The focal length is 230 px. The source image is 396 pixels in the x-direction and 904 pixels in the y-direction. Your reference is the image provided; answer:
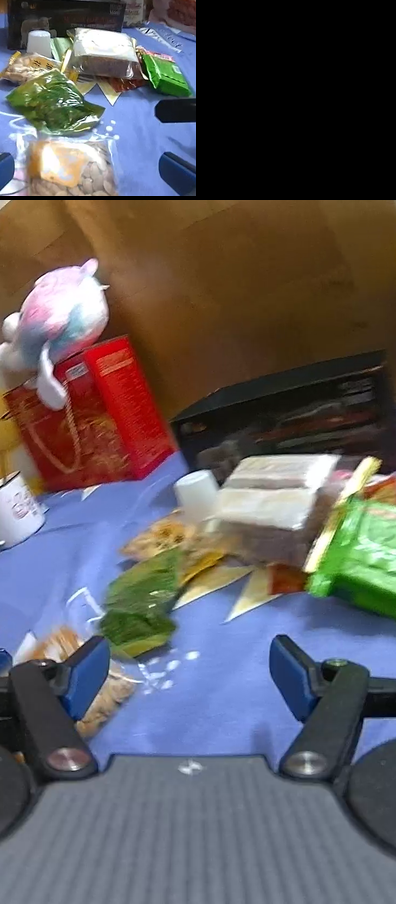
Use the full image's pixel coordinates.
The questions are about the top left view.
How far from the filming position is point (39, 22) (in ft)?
1.12

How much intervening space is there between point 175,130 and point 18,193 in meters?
0.18

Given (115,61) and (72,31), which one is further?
(72,31)

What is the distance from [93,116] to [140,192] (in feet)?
0.31

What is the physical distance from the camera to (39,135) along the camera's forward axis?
0.21m

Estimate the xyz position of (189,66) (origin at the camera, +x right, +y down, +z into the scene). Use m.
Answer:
(0.166, -0.057, 0.396)

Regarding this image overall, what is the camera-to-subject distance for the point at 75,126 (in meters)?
0.23

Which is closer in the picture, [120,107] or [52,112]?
[52,112]

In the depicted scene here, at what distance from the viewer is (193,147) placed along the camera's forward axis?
238 millimetres

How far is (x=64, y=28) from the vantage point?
0.37m

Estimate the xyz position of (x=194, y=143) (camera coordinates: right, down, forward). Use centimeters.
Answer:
(10.9, 5.2, 24.2)

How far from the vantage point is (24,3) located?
1.038 feet

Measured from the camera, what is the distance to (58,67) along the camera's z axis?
0.952 feet

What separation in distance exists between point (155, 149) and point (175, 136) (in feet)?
0.12

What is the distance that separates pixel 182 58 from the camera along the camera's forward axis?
0.43m

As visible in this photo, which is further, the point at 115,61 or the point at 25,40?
the point at 25,40

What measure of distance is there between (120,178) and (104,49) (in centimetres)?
16.7
